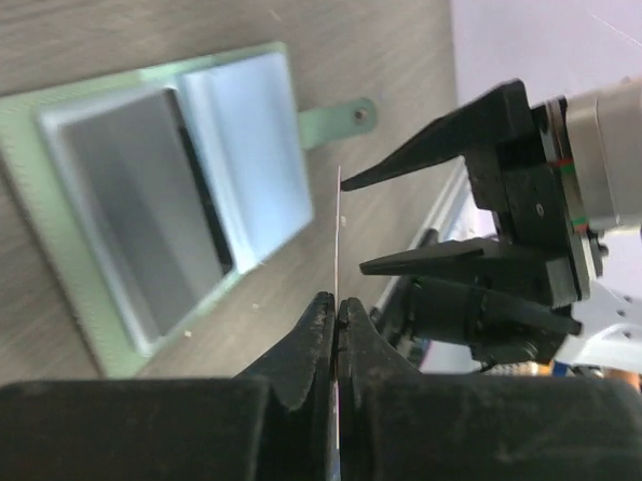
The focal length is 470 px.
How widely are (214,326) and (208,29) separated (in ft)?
0.451

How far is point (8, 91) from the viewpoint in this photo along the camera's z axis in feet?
0.469

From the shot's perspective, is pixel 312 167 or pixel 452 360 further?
pixel 452 360

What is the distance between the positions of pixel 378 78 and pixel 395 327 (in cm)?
21.9

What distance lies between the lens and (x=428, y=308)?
0.432 meters

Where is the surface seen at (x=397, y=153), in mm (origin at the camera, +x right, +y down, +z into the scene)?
(40, -46, 245)

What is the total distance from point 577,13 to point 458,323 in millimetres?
386

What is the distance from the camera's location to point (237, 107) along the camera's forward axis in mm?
224

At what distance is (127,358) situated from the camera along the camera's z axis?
0.184m

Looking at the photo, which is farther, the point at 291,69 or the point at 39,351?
the point at 291,69

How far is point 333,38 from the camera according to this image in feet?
1.025

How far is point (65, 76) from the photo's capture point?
157 millimetres

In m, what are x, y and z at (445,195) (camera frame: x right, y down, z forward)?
(0.156, -0.056, 0.582)

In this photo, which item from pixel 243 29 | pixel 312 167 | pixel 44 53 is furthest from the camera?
pixel 312 167

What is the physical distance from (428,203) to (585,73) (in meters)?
0.253

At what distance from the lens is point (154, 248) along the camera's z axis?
0.624 feet

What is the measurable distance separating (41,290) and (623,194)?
0.188 metres

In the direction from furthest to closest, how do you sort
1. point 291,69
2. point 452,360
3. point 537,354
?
point 452,360 > point 537,354 > point 291,69

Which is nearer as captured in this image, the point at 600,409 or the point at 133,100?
the point at 600,409

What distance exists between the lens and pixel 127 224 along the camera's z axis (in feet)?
0.593

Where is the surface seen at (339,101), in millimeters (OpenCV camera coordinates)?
(13, -96, 325)

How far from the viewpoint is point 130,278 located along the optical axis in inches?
7.19
